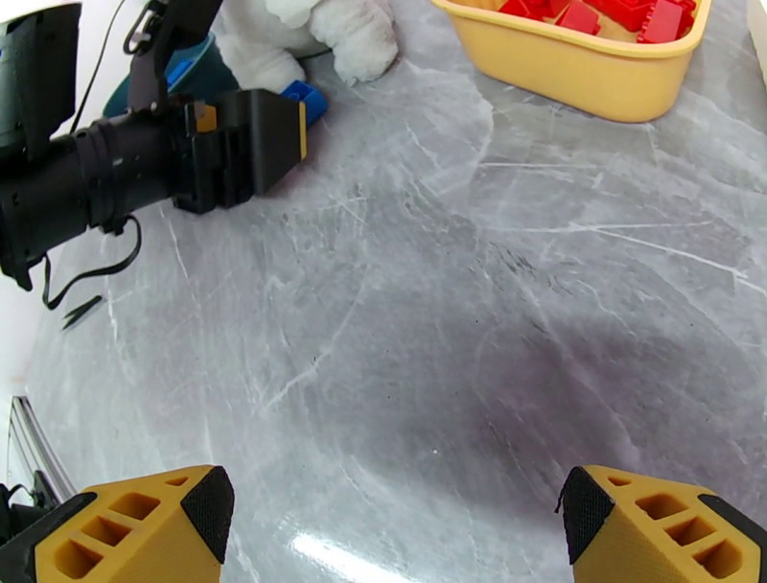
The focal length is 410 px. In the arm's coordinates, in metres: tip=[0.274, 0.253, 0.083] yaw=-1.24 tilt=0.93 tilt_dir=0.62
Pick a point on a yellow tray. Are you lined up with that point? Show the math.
Yellow tray: pixel (614, 78)
Going straight down, the gripper lands at: (466, 475)
Error right in the picture ≈ 0.098 m
Error up in the picture ≈ 0.158 m
Picture right, in the arm's axes = (cos(yaw), sin(yaw)) = (cos(-1.24), sin(-1.24)) = (0.325, -0.946)
Picture up, in the arm's axes = (-sin(yaw), cos(yaw)) = (0.946, 0.325)
Move = error right · picture right + error up · picture up = 0.098 · (0.325, -0.946) + 0.158 · (0.946, 0.325) = (0.181, -0.041) m
New position = tip + move = (0.274, 0.253) + (0.181, -0.041) = (0.455, 0.212) m
Distance to move = √(0.181² + (-0.041)²) = 0.186 m
Lined up (within 0.02 m)? 0.186 ≥ 0.02, so no
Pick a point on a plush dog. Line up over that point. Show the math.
Plush dog: pixel (262, 34)
Going straight down, the gripper lands at: (466, 475)
Error right in the picture ≈ -0.100 m
Error up in the picture ≈ 0.267 m
Picture right, in the arm's axes = (cos(yaw), sin(yaw)) = (cos(-1.24), sin(-1.24)) = (0.325, -0.946)
Picture up, in the arm's axes = (-sin(yaw), cos(yaw)) = (0.946, 0.325)
Move = error right · picture right + error up · picture up = -0.100 · (0.325, -0.946) + 0.267 · (0.946, 0.325) = (0.220, 0.181) m
New position = tip + move = (0.274, 0.253) + (0.220, 0.181) = (0.494, 0.434) m
Distance to move = √(0.220² + 0.181²) = 0.285 m
Lined up before moving (within 0.02 m)? 0.285 ≥ 0.02, so no
